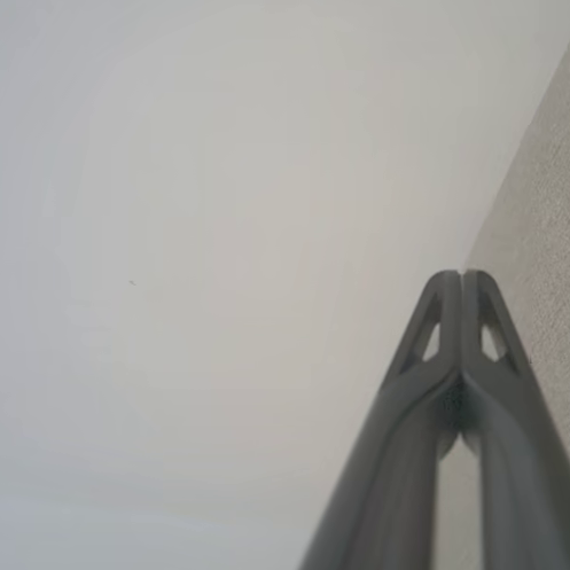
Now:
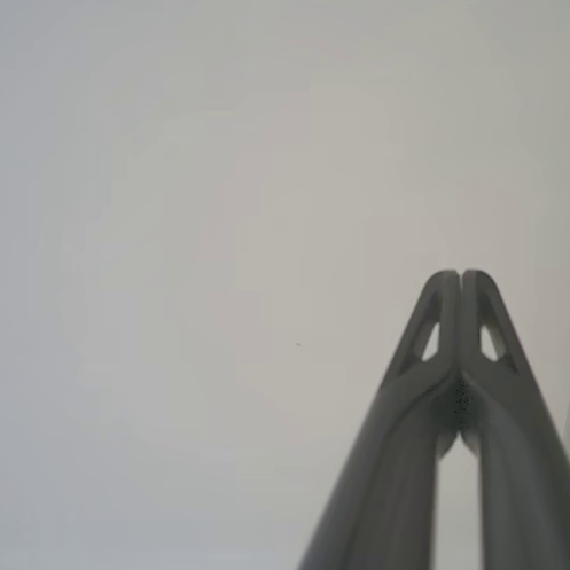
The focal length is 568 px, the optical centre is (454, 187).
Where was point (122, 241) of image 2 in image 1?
out of view
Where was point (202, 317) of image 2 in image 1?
[35, 235]
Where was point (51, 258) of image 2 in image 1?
out of view
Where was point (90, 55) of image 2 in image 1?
out of view
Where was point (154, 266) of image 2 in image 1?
out of view
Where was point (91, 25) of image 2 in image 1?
out of view
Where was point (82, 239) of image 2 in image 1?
out of view
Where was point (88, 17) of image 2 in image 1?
out of view
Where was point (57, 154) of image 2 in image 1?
out of view
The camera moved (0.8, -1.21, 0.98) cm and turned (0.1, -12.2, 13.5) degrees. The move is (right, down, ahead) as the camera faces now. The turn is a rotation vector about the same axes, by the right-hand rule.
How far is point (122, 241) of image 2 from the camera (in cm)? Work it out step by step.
In image 1: out of view, so can't triangulate
Estimated depth ≈ 56.9 cm
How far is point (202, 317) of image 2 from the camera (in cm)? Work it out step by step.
In image 1: (35, 235)
Lens distortion: too large to triangulate
Estimated depth ≈ 61.9 cm
